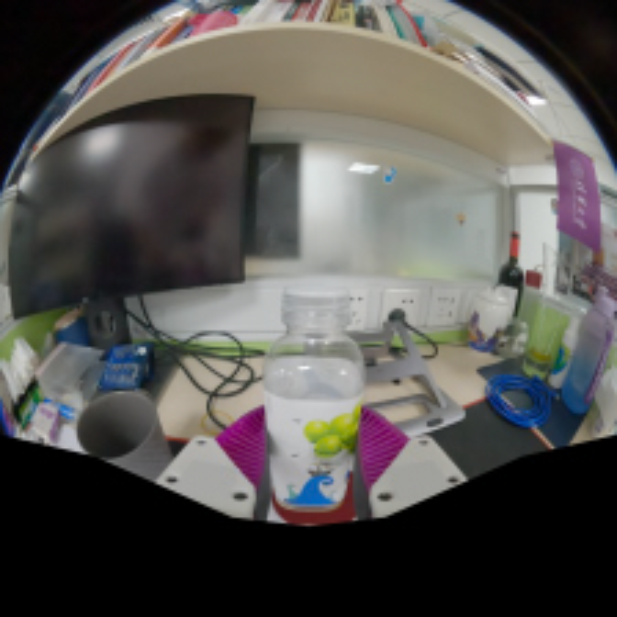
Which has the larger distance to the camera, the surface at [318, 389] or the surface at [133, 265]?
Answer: The surface at [133, 265].
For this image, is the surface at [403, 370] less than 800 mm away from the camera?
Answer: Yes.
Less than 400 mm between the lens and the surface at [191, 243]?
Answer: Yes.
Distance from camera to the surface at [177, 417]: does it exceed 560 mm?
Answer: No.
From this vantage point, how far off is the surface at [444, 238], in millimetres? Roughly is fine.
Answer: 453 mm.
